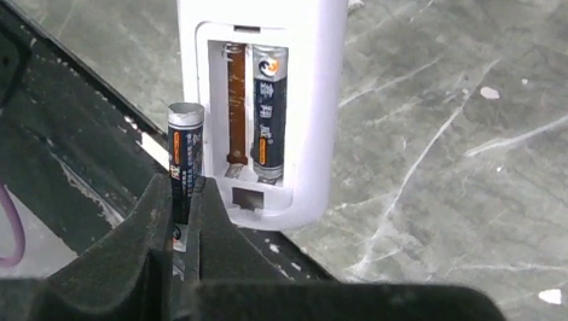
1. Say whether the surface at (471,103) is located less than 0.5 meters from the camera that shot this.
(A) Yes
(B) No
(A) Yes
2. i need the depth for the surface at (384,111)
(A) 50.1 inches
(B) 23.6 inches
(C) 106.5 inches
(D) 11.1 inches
(D) 11.1 inches
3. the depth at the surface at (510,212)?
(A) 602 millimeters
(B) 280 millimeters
(B) 280 millimeters
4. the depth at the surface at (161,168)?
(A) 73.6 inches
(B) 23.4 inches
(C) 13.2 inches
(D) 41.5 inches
(C) 13.2 inches
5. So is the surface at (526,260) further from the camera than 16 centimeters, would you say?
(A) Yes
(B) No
(A) Yes
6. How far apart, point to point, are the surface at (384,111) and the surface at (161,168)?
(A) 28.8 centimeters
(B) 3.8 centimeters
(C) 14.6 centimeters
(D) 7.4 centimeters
(C) 14.6 centimeters
